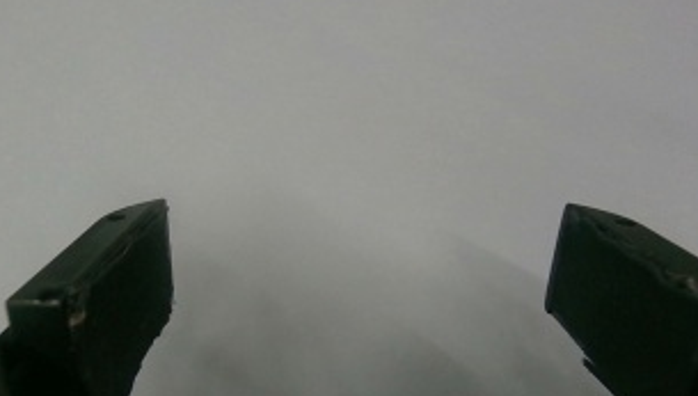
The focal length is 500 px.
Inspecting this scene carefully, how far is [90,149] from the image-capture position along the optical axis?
15.9cm

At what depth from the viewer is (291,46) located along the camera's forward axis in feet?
0.679

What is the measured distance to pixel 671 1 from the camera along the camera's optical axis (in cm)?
27.4

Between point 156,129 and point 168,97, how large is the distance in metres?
0.016

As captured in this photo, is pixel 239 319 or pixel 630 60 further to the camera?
pixel 630 60

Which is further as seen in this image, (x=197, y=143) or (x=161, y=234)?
(x=197, y=143)

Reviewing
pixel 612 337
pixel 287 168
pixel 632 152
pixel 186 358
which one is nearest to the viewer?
pixel 612 337

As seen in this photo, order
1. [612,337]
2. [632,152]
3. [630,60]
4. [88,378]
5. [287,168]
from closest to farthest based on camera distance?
[88,378]
[612,337]
[287,168]
[632,152]
[630,60]

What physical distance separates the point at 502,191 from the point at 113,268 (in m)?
0.137

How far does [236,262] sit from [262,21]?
119mm

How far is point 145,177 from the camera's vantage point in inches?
6.13

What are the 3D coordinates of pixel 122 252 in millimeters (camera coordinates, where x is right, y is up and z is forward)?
(-35, -8, 73)

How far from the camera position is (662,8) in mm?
268

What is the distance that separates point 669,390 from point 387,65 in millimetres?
160

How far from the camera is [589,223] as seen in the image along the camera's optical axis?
9.2 centimetres

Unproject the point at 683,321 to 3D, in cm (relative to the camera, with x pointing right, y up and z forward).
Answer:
(4.7, -1.7, 7.3)

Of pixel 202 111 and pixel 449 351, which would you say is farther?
pixel 202 111

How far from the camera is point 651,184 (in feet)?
0.615

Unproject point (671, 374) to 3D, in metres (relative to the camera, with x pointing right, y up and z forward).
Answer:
(0.046, -0.025, 0.074)

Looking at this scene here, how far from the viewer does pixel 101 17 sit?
0.658 feet

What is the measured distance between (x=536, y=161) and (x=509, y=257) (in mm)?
46

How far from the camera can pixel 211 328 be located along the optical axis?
0.130 m

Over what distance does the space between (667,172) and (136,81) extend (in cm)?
20.0
